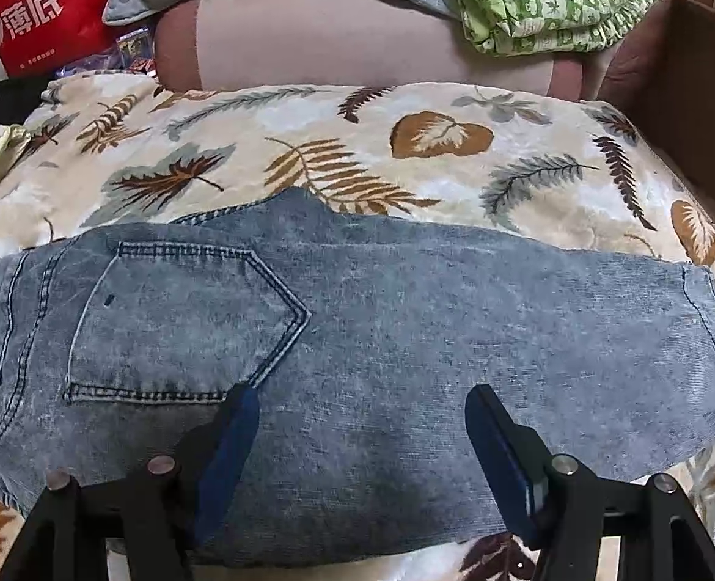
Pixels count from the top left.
depth from camera for the jeans at pixel (337, 351)
Use centimeters. Reply in plain English. About 20 cm.
Is the camera closer to the surface at (61, 115) than to the surface at (434, 469)? Return a boolean. false
At what distance from the camera does the surface at (480, 90) appear? Use centimeters. Reply in plain English. The surface at (480, 90) sits about 54 cm away.
Locate the leaf-print blanket with one point. (252, 143)
